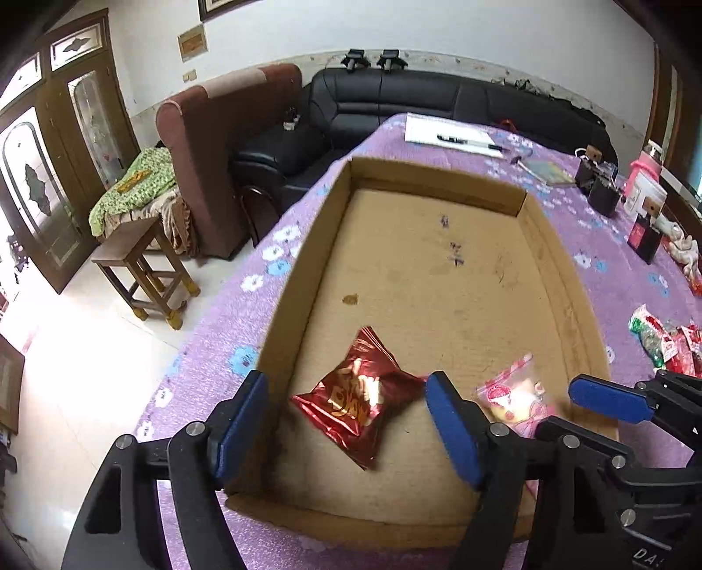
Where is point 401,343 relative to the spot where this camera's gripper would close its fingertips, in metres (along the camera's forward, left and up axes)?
(0.035, -0.034, 0.009)

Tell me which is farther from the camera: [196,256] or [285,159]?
[196,256]

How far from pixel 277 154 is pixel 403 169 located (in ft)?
3.26

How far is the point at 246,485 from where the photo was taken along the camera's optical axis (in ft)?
0.33

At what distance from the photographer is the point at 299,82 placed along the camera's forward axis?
4.095 feet

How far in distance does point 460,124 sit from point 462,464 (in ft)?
2.15

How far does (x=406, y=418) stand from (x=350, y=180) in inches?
9.18

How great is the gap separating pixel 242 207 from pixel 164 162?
3.795ft

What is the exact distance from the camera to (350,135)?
4.026 feet

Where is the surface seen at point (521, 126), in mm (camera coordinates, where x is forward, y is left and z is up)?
(944, -892, 901)

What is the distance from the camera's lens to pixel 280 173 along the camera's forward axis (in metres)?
1.04

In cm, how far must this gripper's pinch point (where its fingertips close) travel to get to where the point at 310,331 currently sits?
5.2

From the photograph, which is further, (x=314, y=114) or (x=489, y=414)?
(x=314, y=114)

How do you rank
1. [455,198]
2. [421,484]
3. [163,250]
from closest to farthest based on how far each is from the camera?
1. [421,484]
2. [455,198]
3. [163,250]

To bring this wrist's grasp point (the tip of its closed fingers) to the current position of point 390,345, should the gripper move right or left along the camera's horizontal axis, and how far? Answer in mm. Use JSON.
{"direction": "right", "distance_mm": 27}

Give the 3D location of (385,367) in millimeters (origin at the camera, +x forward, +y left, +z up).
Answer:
(128, -19, -32)

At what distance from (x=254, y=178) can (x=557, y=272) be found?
4.019ft

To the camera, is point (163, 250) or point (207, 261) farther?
point (207, 261)

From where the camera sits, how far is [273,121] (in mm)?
1192

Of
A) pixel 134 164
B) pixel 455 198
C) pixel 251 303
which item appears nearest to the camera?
pixel 251 303

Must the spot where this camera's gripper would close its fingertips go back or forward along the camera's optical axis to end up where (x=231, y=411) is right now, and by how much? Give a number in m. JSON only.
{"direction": "back", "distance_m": 0.047}

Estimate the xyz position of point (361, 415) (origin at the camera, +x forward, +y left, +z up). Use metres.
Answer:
(0.116, -0.007, -0.052)

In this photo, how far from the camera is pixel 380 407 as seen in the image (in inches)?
4.54

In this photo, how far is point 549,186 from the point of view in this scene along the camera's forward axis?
324 mm

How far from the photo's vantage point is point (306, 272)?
0.578ft

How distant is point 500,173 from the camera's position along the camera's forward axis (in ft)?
1.10

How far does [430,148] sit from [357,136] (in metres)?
1.04
